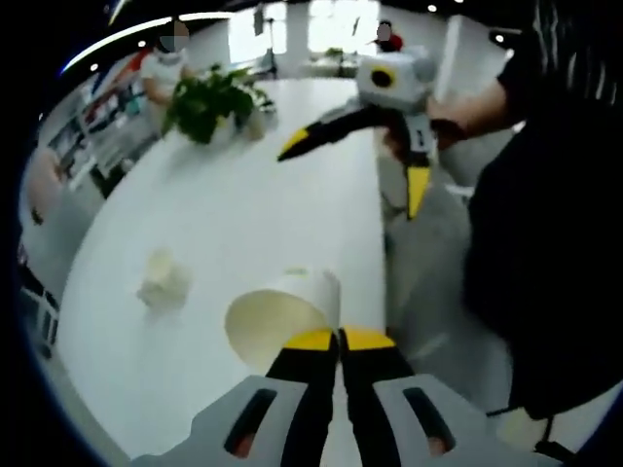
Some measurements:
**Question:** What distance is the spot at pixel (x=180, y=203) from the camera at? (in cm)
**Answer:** 46.9 cm

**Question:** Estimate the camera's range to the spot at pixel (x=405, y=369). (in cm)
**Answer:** 6.6 cm

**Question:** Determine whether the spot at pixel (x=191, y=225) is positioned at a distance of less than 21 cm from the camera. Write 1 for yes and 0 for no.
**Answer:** 0

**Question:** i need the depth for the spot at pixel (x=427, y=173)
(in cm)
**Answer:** 16.5 cm

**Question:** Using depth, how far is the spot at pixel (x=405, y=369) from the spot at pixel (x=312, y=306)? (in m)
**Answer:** 0.054 m

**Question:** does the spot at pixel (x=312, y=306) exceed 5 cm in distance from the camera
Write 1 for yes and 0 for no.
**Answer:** 1

